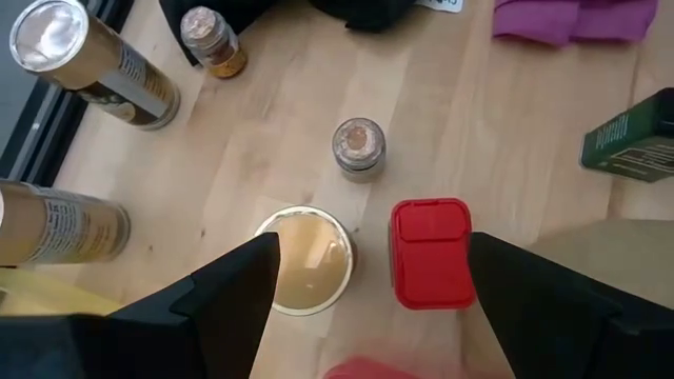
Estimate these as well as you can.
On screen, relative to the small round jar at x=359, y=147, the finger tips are lower.
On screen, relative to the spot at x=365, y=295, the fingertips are higher.
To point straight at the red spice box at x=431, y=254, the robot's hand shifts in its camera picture down.
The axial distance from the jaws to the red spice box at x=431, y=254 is 8.3 cm.
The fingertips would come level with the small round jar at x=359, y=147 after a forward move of 14.6 cm.
